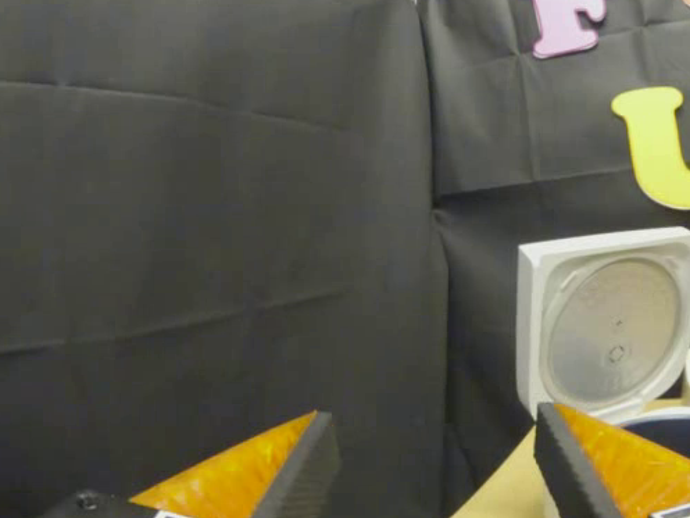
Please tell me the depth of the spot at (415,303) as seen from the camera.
1.168 metres
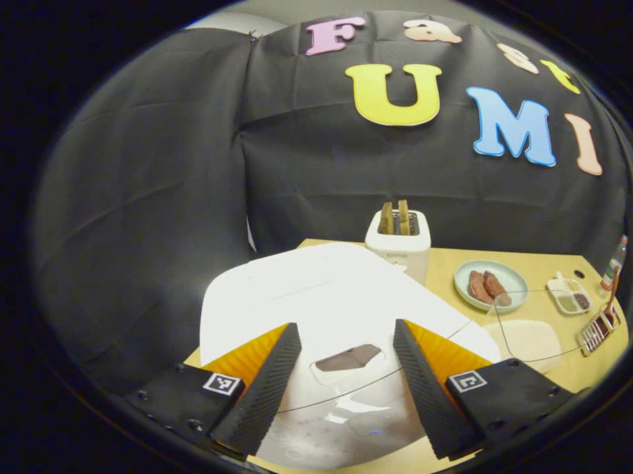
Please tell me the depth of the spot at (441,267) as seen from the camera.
0.556 metres
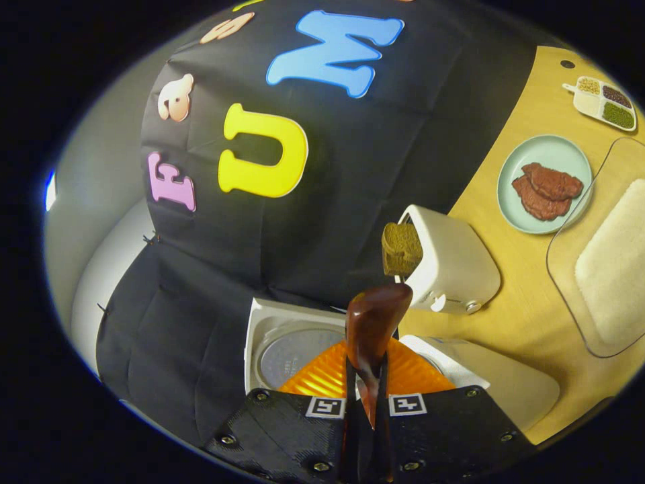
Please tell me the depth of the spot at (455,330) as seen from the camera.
0.375 metres
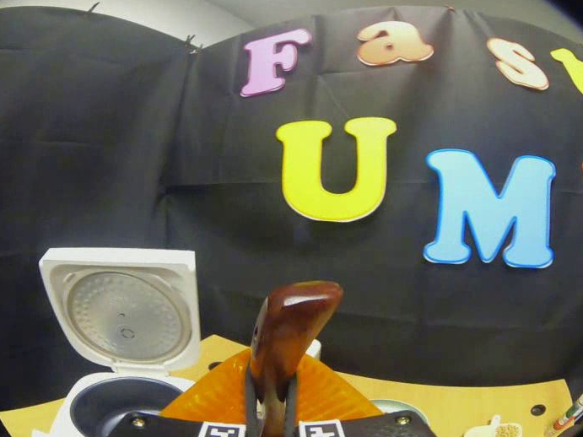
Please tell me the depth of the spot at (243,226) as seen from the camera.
0.842 metres
